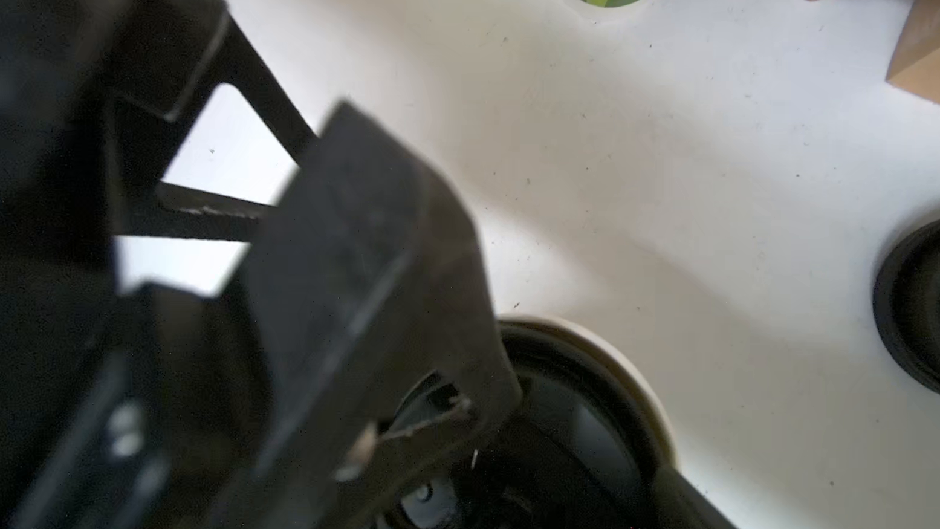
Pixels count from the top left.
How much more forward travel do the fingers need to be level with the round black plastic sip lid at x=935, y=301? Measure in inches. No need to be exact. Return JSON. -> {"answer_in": 4}
